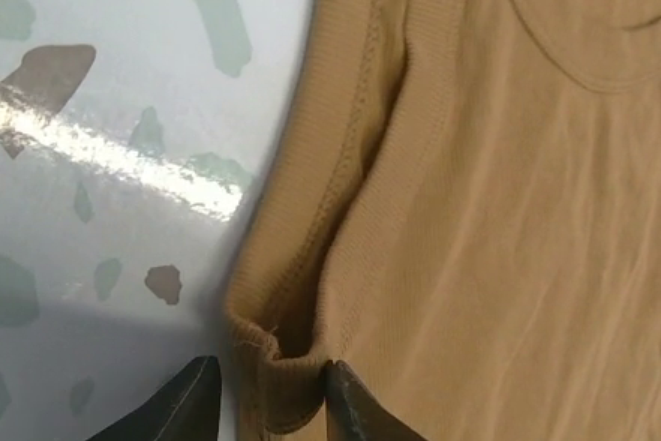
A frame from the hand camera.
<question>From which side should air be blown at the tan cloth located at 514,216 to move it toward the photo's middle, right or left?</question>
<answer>right</answer>
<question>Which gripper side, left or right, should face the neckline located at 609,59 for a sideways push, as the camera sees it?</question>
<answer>right</answer>
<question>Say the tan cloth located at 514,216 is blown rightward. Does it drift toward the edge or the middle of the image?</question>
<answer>the edge</answer>
